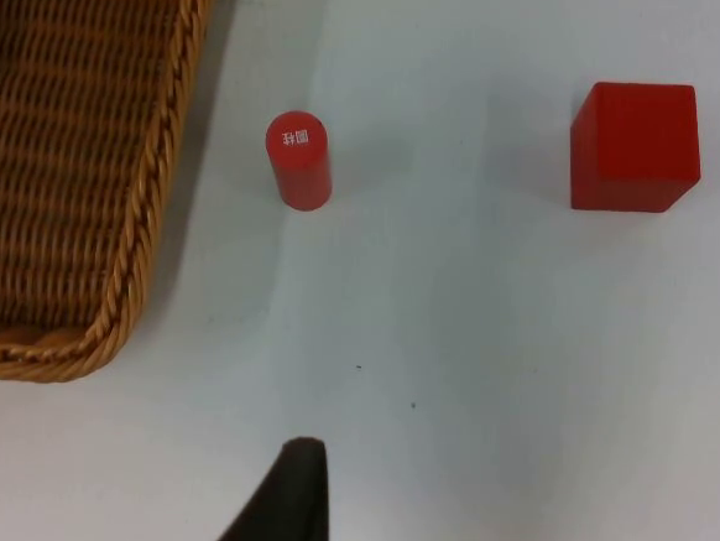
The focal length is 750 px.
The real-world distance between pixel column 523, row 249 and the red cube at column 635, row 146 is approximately 7.6 centimetres.
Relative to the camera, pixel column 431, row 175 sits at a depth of 41.7 centimetres.
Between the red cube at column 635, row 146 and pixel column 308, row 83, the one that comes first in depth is the red cube at column 635, row 146.
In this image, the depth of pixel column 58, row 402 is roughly 38.5 centimetres.
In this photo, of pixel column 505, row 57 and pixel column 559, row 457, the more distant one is pixel column 505, row 57.
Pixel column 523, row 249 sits 40.4 centimetres from the camera.
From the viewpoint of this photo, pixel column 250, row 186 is 41.8 centimetres away.
